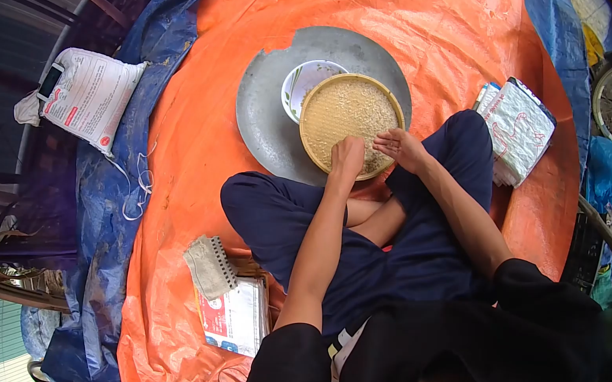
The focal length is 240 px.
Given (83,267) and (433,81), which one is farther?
(83,267)

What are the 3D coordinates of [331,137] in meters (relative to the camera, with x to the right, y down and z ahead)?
(0.064, -0.134, 0.596)

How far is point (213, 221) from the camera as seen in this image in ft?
2.26

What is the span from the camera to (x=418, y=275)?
14.71 inches

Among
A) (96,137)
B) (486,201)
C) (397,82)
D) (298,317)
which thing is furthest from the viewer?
(96,137)

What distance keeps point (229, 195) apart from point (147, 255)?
1.881 feet

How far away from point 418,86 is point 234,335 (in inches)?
36.54

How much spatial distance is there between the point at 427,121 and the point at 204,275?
790 mm

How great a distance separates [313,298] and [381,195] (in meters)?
0.39

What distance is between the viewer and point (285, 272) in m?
0.46

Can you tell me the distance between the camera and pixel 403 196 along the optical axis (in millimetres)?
519

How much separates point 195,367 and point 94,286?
0.53 meters

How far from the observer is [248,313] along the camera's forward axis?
598mm

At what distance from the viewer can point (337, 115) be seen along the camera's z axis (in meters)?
0.59

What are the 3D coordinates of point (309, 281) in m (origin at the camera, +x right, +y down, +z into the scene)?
(0.007, 0.150, 0.385)

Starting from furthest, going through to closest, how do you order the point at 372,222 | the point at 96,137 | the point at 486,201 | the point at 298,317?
the point at 96,137 → the point at 372,222 → the point at 486,201 → the point at 298,317

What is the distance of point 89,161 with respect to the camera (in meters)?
0.74

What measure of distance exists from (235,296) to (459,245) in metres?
0.57

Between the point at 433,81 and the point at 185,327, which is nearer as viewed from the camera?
the point at 433,81

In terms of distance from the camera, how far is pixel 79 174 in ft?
2.28

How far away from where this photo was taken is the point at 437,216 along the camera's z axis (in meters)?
0.44

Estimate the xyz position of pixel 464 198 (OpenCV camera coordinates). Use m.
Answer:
(0.298, 0.012, 0.384)

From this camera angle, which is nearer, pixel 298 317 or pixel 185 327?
pixel 298 317
